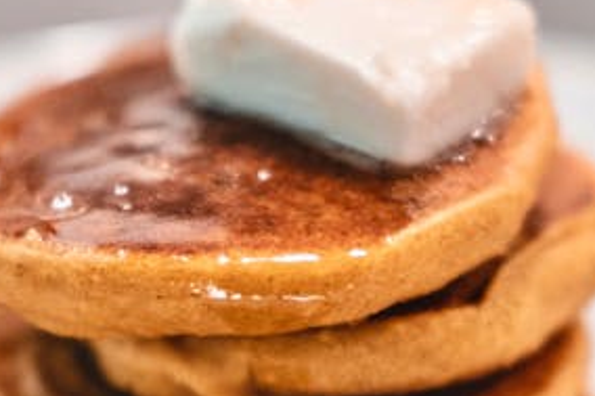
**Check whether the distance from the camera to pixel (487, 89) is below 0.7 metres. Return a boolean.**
True

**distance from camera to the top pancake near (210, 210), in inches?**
12.0 inches

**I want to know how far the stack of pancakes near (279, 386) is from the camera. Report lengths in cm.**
30.5 centimetres

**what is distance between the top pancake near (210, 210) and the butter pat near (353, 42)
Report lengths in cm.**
2.8 centimetres

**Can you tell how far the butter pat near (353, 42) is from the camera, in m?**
0.311 metres

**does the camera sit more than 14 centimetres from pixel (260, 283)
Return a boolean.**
True

